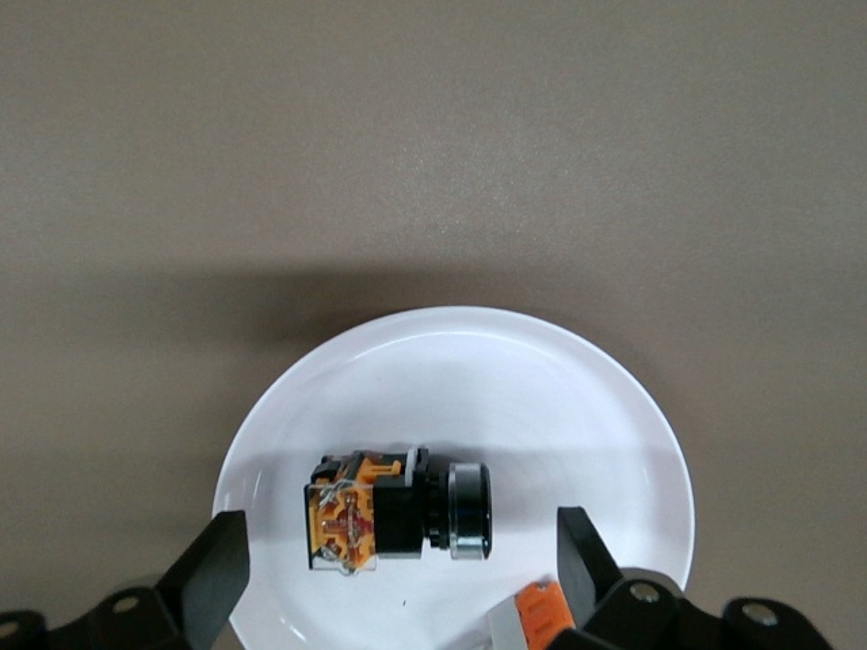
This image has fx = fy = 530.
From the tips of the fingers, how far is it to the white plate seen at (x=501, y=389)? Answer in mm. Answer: 66
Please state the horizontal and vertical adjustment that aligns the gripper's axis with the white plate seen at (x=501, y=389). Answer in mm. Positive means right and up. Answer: 37, 30
